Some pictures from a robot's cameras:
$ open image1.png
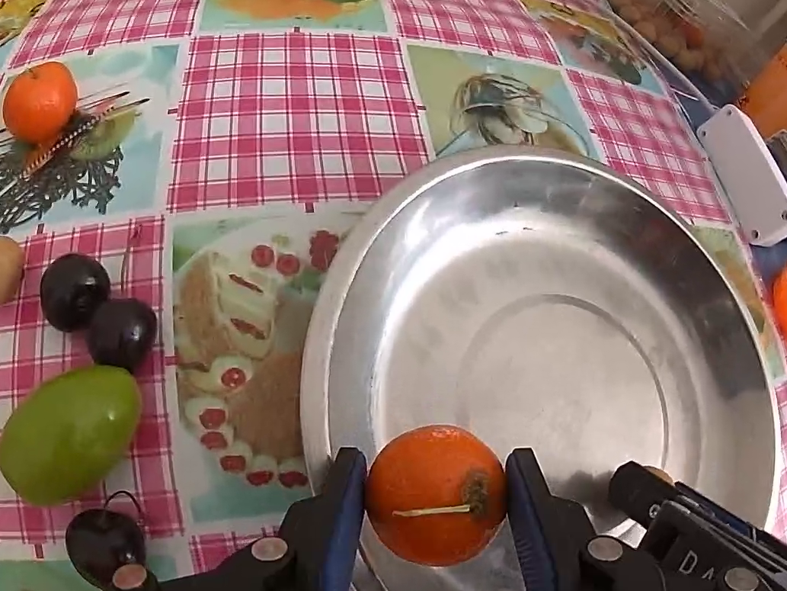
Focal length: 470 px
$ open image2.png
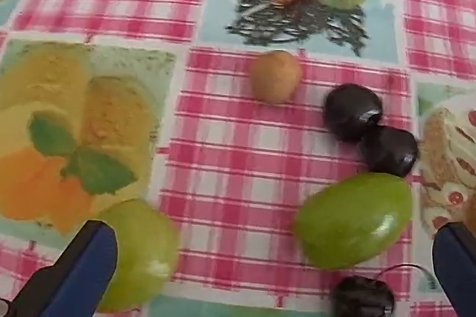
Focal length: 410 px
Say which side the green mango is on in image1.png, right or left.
Left.
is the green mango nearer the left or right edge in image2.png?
Right.
